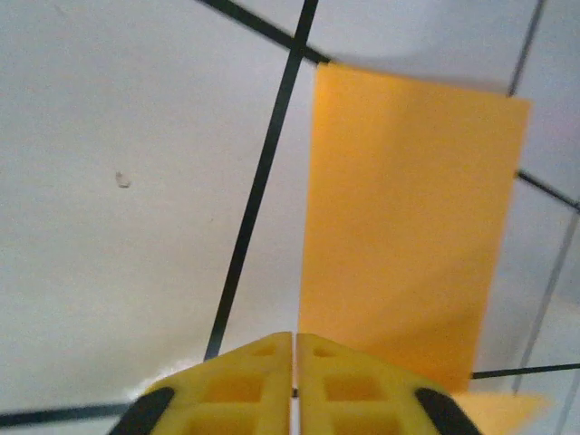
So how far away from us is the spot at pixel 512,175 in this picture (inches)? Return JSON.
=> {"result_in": 6}
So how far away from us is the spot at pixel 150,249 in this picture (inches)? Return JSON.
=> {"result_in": 3}
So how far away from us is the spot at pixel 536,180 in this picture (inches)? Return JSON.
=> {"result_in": 7}
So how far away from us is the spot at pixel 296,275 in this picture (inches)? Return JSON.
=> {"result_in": 4}
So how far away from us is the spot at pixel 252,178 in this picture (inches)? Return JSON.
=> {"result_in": 4}
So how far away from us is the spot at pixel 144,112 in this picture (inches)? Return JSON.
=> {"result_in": 3}
